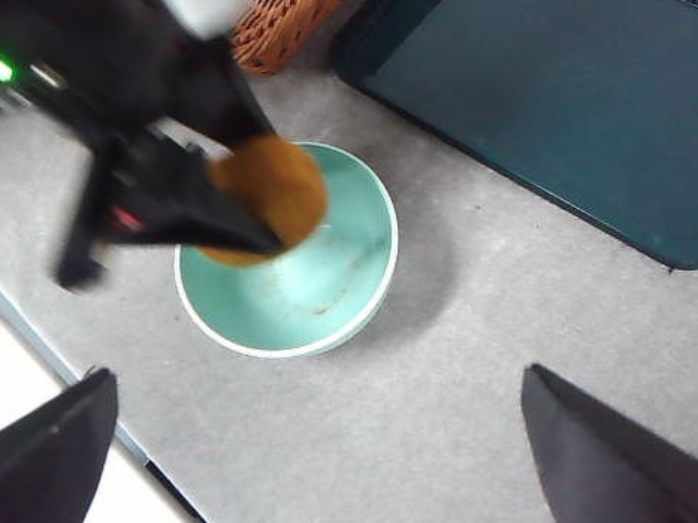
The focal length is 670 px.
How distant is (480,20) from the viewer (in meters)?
0.43

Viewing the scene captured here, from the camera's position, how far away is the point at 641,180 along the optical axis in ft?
1.22

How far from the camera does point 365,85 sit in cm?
43.1

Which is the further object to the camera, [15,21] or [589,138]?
[589,138]

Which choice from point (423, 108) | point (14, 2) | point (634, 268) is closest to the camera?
point (14, 2)

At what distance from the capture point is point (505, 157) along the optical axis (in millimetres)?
391

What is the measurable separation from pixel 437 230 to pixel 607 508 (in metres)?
0.30

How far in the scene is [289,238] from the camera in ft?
0.96

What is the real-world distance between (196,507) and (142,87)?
0.23m

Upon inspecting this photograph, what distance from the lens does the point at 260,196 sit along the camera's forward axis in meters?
0.28

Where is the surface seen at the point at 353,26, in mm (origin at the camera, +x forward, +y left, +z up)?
(451, -3, 160)

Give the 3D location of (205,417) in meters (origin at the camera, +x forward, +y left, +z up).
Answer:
(0.378, 0.080, -0.087)

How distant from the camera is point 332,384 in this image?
1.214ft

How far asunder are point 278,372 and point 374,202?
109 mm

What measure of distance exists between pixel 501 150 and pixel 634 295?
0.11m

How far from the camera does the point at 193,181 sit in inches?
9.70

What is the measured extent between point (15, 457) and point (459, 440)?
0.933ft

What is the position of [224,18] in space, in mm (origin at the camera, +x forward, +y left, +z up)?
(202, 38, 75)

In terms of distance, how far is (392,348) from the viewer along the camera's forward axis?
0.37 meters

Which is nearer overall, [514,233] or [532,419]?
[532,419]

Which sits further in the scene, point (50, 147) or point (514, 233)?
point (50, 147)

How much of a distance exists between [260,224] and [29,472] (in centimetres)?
19.1

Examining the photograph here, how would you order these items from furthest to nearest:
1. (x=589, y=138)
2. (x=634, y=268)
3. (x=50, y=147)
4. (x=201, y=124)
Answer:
1. (x=50, y=147)
2. (x=589, y=138)
3. (x=634, y=268)
4. (x=201, y=124)
